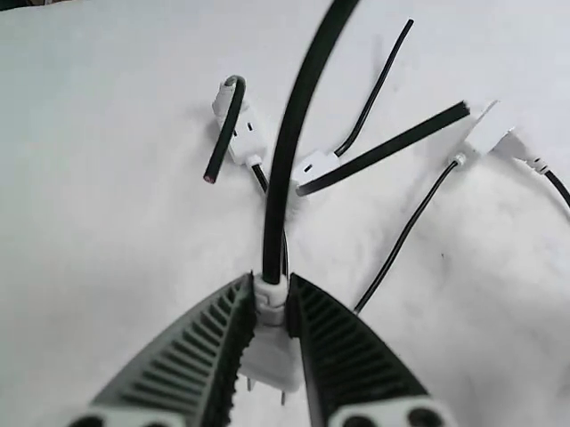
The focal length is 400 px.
How far does the surface at column 50, row 258 lie from the point of view of this shot? A rough figure will do. Spell it out.
=> twenty-eight centimetres
What's the range from the camera to the surface at column 60, row 294? A rough figure will do. Spell it out.
=> twenty-seven centimetres
How far away from the viewer does the surface at column 77, row 385 sit? A rough figure will do. Spell it out.
=> twenty-five centimetres
Compute the depth of the surface at column 357, row 258 in camera coordinates. A rough figure will do. Spell it out.
=> twenty-seven centimetres
What depth does the camera see the surface at column 417, row 246 at? A rough figure will do. Spell it out.
=> twenty-eight centimetres
